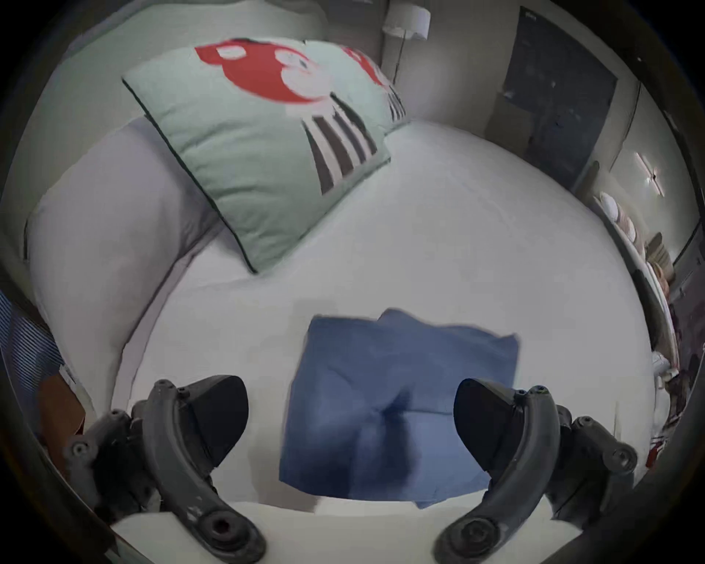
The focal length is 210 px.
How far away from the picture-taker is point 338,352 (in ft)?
0.615

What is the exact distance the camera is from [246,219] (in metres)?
0.215

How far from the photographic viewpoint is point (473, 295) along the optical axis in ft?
0.834

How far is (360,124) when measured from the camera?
297mm

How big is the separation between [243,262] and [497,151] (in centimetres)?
114.4

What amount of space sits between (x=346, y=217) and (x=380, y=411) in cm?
26.2

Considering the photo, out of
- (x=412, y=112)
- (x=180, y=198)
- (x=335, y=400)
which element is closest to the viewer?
(x=335, y=400)

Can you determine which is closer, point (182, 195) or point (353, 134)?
point (182, 195)

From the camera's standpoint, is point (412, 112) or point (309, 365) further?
point (412, 112)

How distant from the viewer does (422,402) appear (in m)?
0.162

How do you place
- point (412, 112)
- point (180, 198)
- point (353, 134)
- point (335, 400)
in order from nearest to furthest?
point (335, 400), point (180, 198), point (353, 134), point (412, 112)

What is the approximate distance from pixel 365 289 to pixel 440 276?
0.347ft

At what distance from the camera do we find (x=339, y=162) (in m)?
0.269

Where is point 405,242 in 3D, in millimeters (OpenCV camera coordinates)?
(77, -57, 295)

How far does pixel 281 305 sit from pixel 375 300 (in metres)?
0.107

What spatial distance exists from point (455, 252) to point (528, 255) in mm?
189

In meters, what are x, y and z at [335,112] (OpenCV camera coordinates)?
(-0.028, -0.263, 0.255)

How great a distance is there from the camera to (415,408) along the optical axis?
0.523ft

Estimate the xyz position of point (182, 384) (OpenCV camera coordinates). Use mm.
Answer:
(-186, 112, 159)

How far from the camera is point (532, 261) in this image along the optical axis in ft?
1.001

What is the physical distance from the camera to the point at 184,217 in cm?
21.8

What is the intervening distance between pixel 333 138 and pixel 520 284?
1.213 feet

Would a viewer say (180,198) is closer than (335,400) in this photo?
No
